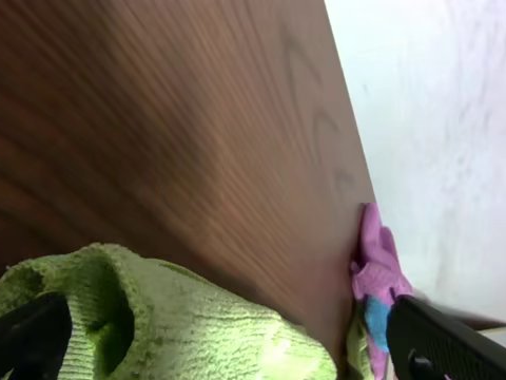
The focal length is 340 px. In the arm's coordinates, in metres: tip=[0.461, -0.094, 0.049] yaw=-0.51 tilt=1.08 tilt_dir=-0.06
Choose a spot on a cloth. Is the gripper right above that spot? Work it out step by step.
Cloth: pixel (164, 327)
Spot straight below the gripper: (170, 298)
Error right in the image ≈ -0.006 m
Error up in the image ≈ -0.006 m
Image right, in the arm's axes = (cos(yaw), sin(yaw)) = (cos(-0.51), sin(-0.51)) = (0.873, -0.488)
Image up, in the arm's axes = (-sin(yaw), cos(yaw)) = (0.488, 0.873)
Move = error right × image right + error up × image up = -0.006 × (0.873, -0.488) + (-0.006) × (0.488, 0.873) = (-0.008, -0.002) m
New position = tip + move = (0.461, -0.094) + (-0.008, -0.002) = (0.453, -0.096) m
Length of the move = √((-0.008)² + (-0.002)²) = 0.008 m
Lined up (within 0.02 m)? 0.008 < 0.02, so yes
